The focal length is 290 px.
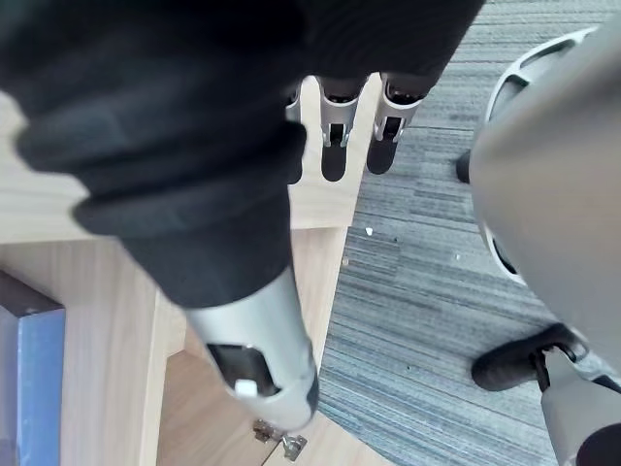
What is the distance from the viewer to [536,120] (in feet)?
0.55

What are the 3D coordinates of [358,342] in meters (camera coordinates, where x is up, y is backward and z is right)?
(-0.219, -0.659, 0.128)

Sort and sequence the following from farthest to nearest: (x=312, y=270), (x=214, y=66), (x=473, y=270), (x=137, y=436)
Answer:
(x=312, y=270) > (x=473, y=270) > (x=137, y=436) > (x=214, y=66)

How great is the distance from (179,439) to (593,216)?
2.013 feet

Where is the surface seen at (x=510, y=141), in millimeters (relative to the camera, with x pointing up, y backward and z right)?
(67, -191, 137)

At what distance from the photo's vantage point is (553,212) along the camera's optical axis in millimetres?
160

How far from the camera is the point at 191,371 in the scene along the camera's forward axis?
0.69m

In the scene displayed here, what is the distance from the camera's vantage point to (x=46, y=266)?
0.997 feet

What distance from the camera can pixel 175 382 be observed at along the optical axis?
64.9 centimetres

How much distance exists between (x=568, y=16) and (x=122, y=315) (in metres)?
0.76

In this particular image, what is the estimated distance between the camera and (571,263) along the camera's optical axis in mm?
163

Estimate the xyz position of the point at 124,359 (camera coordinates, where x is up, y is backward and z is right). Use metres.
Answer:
(-0.101, -0.259, -0.155)

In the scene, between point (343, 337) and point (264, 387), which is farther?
point (343, 337)

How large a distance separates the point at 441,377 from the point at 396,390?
99 mm

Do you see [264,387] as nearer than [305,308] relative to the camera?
Yes

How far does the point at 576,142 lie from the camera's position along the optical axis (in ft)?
0.44

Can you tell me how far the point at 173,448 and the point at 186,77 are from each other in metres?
0.61

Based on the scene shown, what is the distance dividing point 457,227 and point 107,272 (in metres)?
0.55

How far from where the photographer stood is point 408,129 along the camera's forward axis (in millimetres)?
579

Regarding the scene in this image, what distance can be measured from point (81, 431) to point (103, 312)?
0.14 m

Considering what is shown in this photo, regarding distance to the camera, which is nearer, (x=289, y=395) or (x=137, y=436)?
(x=289, y=395)

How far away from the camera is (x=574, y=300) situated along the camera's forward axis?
7.14 inches

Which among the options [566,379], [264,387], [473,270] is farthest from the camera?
[473,270]
